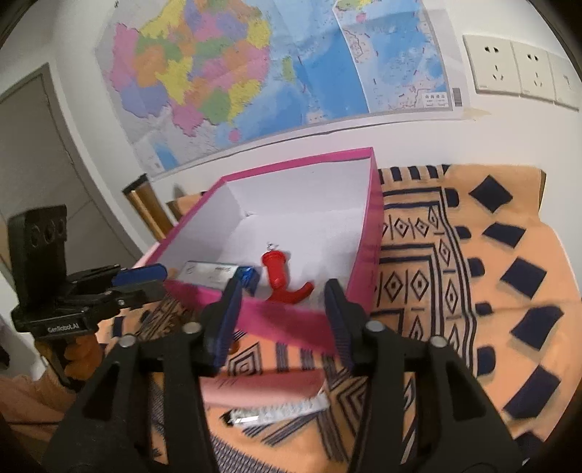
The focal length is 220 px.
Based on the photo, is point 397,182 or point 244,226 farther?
point 244,226

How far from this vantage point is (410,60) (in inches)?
7.86

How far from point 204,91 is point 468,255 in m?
0.538

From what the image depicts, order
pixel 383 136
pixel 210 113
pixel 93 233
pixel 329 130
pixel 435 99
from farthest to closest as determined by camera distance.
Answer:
pixel 93 233 > pixel 210 113 > pixel 329 130 > pixel 383 136 > pixel 435 99

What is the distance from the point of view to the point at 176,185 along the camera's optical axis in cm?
66.6

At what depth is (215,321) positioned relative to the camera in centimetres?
8.0

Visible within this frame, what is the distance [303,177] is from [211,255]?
21.7 cm

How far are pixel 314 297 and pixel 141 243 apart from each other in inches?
58.02

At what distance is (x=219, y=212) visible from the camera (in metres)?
0.419

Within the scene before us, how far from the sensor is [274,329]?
194 millimetres

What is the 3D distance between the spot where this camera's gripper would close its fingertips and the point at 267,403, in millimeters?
122

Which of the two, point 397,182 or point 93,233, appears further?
point 93,233

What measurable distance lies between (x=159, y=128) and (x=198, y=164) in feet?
0.559

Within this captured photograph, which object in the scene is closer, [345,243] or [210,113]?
[345,243]

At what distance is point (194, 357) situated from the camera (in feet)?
0.207

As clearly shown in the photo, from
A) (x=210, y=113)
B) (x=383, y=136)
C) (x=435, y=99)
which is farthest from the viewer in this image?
(x=210, y=113)

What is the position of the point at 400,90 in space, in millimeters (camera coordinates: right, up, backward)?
(167, 194, -239)

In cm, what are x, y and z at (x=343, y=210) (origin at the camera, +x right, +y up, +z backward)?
(10.2, 3.0, -36.5)

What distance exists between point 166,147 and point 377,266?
621mm

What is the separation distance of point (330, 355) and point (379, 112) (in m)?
0.326

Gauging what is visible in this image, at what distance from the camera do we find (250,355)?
23.1cm

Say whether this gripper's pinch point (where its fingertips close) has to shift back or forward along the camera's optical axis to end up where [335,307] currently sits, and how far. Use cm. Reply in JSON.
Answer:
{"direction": "back", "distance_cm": 3.5}

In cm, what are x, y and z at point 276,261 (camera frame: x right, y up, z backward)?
(-0.8, -4.5, -30.2)

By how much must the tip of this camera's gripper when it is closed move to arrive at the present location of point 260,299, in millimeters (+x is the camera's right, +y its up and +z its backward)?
(-31, -59, -163)

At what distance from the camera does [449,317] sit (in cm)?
16.3

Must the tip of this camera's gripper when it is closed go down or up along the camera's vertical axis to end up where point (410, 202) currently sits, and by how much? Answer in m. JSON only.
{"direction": "up", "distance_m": 0.076}

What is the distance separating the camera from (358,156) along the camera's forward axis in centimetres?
28.6
